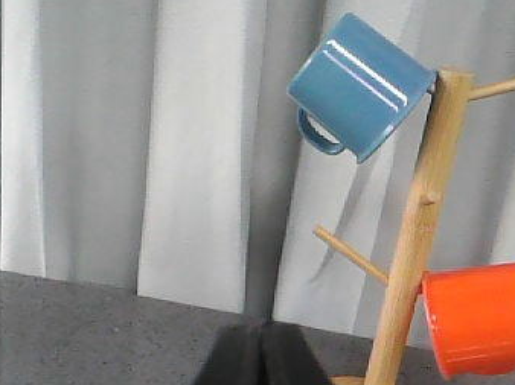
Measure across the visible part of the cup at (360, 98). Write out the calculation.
Actual span ≈ 6.5 cm
Edge pixels: (309, 59), (396, 126)
Apparent span = √((396 - 309)² + (126 - 59)²) = 110 px
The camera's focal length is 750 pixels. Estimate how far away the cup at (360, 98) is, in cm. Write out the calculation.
Distance = focal length · actual span / apparent span = 750 · 6.5 / 110 = 44.3 cm
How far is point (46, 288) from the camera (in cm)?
70.8
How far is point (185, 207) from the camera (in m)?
0.678
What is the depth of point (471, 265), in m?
0.694
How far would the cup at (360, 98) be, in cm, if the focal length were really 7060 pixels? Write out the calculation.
Distance = focal length · actual span / apparent span = 7060 · 6.5 / 110 = 417.2 cm
